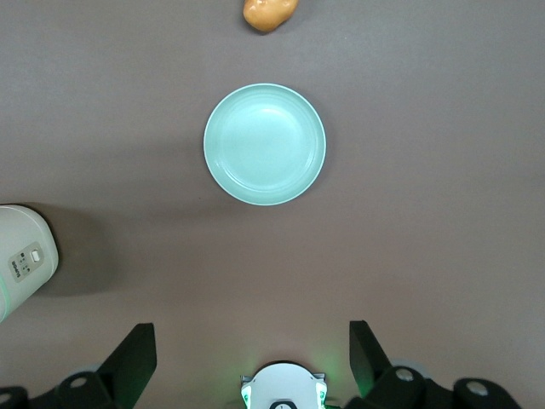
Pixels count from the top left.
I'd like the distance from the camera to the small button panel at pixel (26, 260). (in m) Estimated at 0.52 m.
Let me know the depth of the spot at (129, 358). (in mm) I'd estimate 114 mm.
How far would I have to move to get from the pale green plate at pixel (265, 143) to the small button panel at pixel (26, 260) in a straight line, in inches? About 17 in, straight-line.
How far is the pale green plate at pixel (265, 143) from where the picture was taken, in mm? Depth: 543 mm.
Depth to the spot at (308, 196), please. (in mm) Looks like 584 mm.
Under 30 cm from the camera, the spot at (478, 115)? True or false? False
